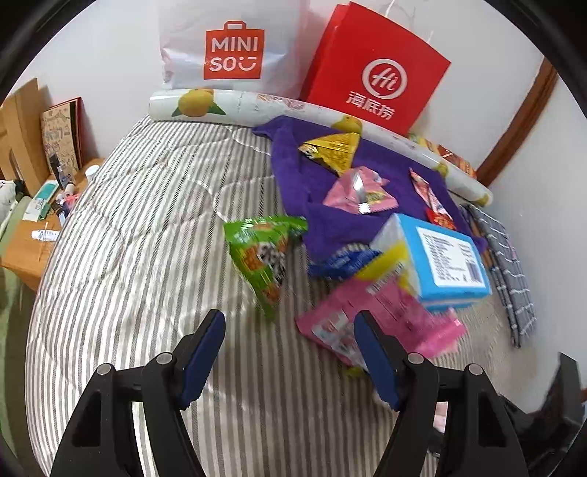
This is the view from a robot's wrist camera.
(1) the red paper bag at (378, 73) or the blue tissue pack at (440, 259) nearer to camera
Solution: blue tissue pack
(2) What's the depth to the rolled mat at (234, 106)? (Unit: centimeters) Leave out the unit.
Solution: 27.7
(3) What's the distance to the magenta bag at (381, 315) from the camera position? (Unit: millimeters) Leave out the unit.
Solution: 135
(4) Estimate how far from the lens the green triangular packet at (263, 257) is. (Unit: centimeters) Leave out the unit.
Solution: 15.0
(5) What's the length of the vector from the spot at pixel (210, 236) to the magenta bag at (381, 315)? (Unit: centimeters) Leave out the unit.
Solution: 15.8
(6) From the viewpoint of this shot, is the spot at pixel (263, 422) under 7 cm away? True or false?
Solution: False.
